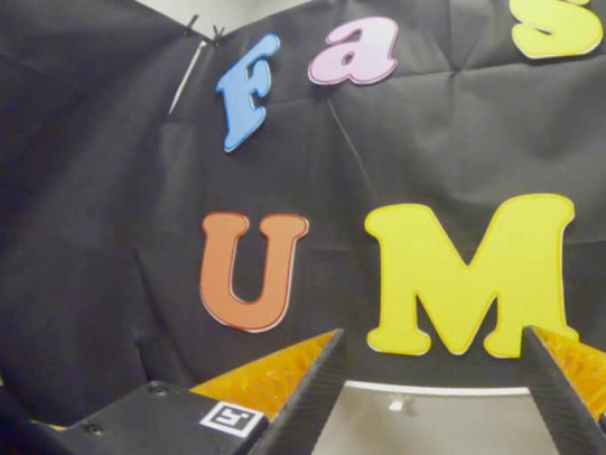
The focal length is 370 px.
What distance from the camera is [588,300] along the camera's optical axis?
1.250ft

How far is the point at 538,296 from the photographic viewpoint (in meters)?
0.432

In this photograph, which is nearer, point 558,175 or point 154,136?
point 558,175

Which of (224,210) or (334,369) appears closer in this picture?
(334,369)

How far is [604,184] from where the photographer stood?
38.4cm

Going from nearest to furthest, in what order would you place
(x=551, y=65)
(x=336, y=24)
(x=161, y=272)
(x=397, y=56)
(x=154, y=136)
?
(x=551, y=65) < (x=397, y=56) < (x=336, y=24) < (x=161, y=272) < (x=154, y=136)

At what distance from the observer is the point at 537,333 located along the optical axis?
0.411 ft

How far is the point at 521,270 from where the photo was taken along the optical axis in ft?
1.490

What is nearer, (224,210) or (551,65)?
(551,65)

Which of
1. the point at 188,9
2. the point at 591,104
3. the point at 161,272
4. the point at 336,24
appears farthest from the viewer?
the point at 188,9

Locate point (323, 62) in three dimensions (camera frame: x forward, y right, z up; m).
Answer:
(0.796, 0.024, 0.454)

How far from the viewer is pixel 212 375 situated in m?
0.843

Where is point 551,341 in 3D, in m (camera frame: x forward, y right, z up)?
(0.114, 0.095, -0.059)

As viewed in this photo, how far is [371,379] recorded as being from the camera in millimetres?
587

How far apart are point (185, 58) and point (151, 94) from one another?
0.225 m

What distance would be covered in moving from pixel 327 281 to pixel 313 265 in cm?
4.8

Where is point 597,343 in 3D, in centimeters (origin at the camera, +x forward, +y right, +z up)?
(36.1, 39.3, -22.0)

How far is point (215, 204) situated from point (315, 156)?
12.84 inches

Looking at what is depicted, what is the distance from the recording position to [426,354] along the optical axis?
21.11 inches

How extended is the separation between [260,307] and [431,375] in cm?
38.1

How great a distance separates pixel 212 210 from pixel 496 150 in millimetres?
694

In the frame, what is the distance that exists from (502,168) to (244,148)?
626mm

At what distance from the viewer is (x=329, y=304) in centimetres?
65.4
